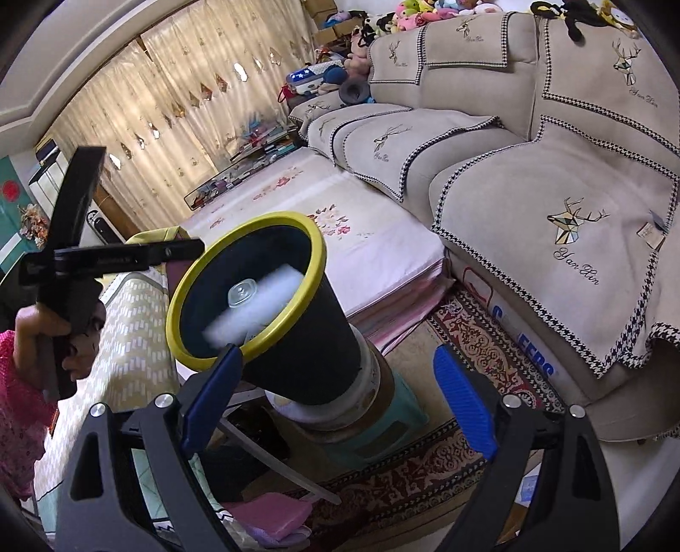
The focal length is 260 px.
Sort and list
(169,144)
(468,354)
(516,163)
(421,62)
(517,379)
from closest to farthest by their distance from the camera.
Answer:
(516,163)
(517,379)
(468,354)
(421,62)
(169,144)

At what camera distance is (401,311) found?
0.887 m

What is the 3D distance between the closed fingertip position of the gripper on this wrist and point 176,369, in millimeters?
250

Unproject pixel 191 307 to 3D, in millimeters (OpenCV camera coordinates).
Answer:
(-211, 42, 333)

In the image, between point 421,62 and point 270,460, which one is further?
point 421,62

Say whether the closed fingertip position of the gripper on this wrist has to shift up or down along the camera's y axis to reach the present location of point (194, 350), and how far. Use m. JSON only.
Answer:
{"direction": "down", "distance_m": 0.053}

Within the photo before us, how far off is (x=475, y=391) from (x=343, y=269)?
871mm

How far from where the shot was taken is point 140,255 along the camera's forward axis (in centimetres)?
14.6

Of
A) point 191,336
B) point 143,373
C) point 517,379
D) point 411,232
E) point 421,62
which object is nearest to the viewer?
point 143,373

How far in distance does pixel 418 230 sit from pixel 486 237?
406 millimetres

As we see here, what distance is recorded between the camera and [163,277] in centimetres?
41.7

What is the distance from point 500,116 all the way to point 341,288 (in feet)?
3.174

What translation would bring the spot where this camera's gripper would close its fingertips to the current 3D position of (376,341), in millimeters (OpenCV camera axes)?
(133, 183, 752)

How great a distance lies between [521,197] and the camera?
471mm

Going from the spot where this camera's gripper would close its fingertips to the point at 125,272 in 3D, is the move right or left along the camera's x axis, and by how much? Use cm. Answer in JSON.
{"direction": "left", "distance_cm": 15.1}

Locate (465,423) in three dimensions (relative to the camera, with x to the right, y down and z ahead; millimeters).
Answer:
(45, 52, 74)

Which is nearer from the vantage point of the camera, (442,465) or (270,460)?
(270,460)

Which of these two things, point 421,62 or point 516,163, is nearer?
point 516,163

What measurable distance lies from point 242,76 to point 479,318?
2858 millimetres

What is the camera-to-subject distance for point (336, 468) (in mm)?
659

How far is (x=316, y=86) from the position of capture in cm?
173.2

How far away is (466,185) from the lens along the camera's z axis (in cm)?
58.3

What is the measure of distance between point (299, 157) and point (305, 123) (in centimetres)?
35.0

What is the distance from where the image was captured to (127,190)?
2.055 m

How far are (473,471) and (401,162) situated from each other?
3.252ft

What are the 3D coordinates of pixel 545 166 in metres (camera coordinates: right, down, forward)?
(0.557, -0.299, 0.484)

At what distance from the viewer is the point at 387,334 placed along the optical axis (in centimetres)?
88.7
